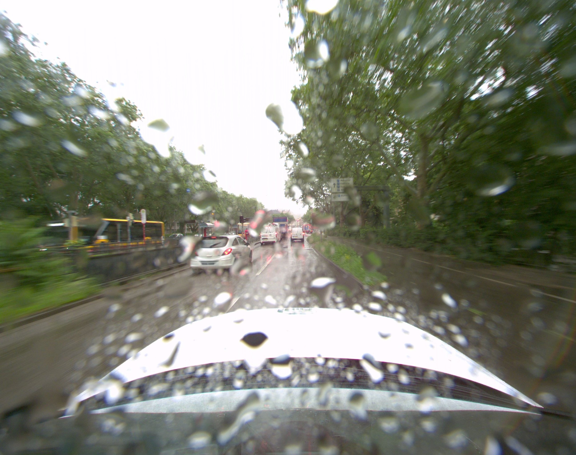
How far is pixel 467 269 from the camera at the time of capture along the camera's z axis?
6939mm

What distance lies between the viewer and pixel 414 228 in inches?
515

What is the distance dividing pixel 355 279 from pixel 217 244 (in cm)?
493

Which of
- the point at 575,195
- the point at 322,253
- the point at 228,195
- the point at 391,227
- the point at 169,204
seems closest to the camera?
the point at 575,195

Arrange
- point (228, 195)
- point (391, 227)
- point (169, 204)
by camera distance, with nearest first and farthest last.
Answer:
point (391, 227) → point (169, 204) → point (228, 195)

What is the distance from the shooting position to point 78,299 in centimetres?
485

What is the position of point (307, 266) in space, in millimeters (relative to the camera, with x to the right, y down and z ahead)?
(708, 1760, 9591)

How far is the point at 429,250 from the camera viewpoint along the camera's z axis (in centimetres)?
1098

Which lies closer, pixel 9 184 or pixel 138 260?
pixel 138 260

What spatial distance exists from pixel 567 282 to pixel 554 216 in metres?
1.74

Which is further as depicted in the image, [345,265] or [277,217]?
[277,217]

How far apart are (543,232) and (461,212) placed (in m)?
2.74

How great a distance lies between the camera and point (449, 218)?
30.9 feet

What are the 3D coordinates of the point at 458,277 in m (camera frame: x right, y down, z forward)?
(4.59, 1.38, 5.93)

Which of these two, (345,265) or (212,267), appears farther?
(345,265)

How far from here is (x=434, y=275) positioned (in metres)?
6.23

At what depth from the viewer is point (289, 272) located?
127 ft

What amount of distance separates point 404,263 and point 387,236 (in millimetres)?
7815

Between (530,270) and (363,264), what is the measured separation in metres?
4.63

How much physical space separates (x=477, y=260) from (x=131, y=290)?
38.4 feet

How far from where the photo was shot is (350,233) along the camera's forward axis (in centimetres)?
2697

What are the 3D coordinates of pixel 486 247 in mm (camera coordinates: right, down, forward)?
(7201, 781, 7986)

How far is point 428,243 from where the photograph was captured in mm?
11386
